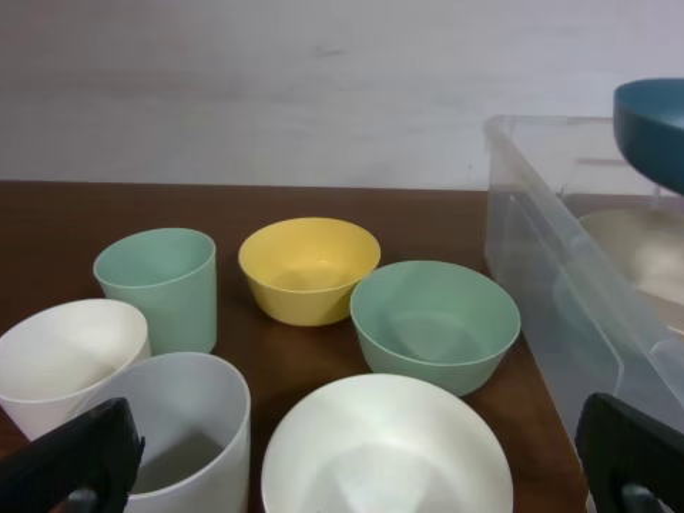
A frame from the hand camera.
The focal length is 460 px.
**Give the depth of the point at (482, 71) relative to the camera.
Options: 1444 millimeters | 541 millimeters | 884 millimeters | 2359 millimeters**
541 millimeters

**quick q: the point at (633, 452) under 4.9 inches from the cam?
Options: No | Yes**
Yes

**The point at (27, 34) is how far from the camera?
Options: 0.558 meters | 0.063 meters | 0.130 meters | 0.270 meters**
0.558 meters

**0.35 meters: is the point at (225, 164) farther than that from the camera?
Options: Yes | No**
Yes

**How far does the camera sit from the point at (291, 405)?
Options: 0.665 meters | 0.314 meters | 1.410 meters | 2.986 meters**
0.314 meters

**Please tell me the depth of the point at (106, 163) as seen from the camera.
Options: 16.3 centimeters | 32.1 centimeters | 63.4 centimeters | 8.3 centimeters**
63.4 centimeters

